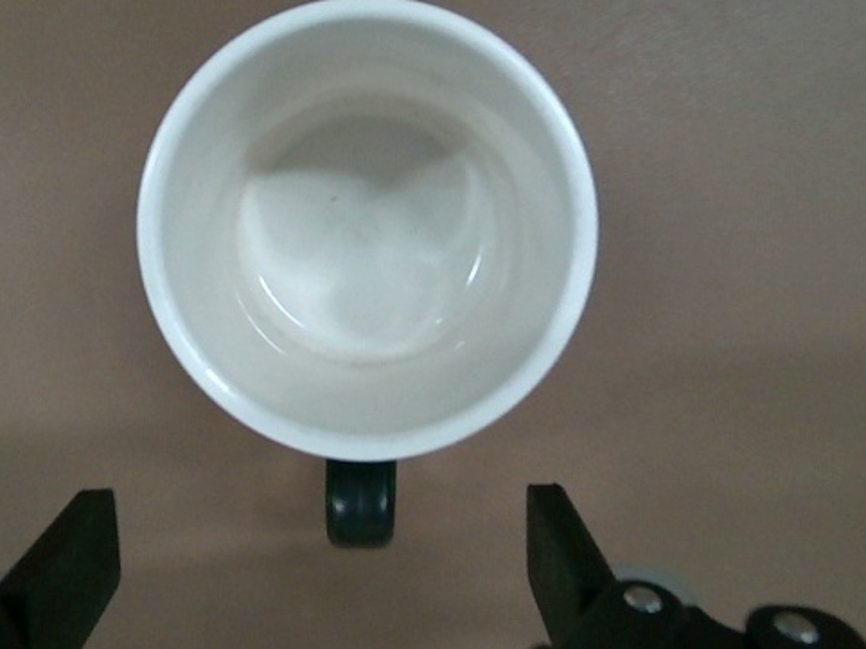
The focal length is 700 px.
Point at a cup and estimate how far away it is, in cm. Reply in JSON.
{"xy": [367, 204], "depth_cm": 22.5}
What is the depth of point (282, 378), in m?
0.192
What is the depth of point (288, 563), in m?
0.229
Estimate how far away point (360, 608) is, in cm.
22.7
